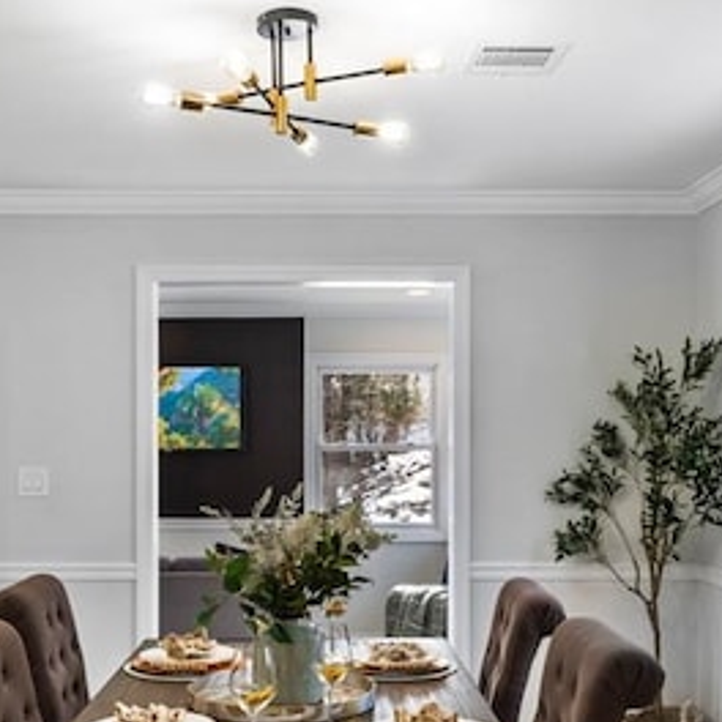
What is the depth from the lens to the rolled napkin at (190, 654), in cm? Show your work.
Edge pixels: (127, 664), (240, 651)
Real size across the view ≈ 31.6 cm
Size in the image = √((240 − 127)² + (664 − 651)²) = 114 px
Focal length ≈ 1080 px
Distance = focal length × real size ÷ size in the image = 1080 × 31.6 ÷ 114 = 299.4 cm
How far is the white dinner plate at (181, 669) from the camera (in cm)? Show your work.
Edge pixels: (123, 664), (237, 663)
Real size across the view ≈ 30.6 cm
Size in the image = √((237 − 123)² + (664 − 663)²) = 114 px
Distance = focal length × real size ÷ size in the image = 1080 × 30.6 ÷ 114 = 289.9 cm
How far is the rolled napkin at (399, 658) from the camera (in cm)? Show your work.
Edge pixels: (360, 658), (439, 658)
Real size across the view ≈ 21.5 cm
Size in the image = 439 − 360 = 79 px
Distance = focal length × real size ÷ size in the image = 1080 × 21.5 ÷ 79 = 293.9 cm
